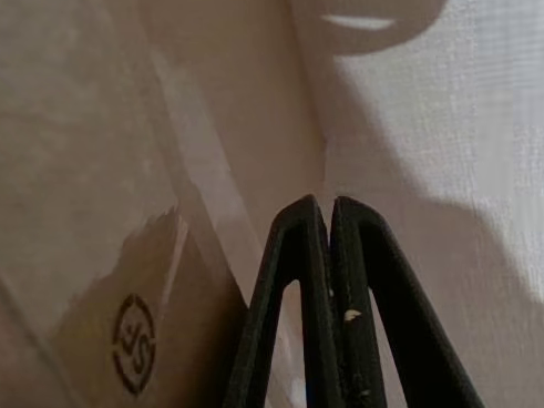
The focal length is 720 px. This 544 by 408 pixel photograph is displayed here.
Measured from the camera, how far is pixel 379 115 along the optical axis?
0.748 feet

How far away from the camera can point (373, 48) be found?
0.211 meters

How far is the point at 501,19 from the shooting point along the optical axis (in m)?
0.199

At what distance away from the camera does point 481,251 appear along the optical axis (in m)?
0.267

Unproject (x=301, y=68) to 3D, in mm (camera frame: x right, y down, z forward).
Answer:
(9, -40, 215)

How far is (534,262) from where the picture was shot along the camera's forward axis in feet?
0.876

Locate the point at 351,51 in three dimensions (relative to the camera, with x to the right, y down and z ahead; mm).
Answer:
(23, -44, 213)

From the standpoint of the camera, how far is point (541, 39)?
201mm

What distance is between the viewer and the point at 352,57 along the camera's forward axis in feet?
0.702

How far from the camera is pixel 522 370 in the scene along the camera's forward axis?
31.9 cm

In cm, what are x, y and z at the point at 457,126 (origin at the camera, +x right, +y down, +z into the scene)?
(5.8, -2.4, 22.7)

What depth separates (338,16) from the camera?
0.206 meters
